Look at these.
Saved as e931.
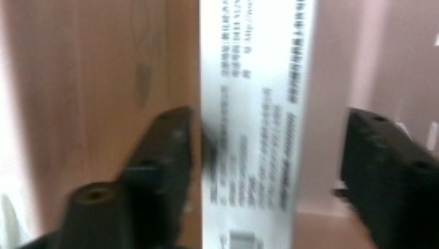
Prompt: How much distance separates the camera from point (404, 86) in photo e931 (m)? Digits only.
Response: 0.179

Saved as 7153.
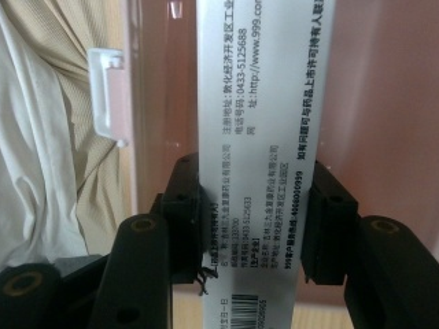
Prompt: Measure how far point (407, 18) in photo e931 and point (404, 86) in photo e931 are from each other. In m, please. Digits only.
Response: 0.035

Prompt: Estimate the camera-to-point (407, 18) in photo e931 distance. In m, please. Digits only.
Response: 0.165

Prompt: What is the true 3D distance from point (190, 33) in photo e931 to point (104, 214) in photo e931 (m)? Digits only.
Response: 0.146

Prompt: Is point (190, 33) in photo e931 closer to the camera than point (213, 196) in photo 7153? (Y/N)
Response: N

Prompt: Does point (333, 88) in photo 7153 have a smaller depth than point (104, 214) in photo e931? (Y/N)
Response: N

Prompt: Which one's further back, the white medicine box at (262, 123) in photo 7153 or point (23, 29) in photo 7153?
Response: point (23, 29) in photo 7153

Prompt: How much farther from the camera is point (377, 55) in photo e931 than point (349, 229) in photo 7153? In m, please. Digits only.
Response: 0.097

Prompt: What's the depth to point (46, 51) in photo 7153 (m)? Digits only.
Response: 0.264

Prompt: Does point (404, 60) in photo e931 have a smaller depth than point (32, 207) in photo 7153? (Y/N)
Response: Y

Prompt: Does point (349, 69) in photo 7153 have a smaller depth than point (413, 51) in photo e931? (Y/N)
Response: N

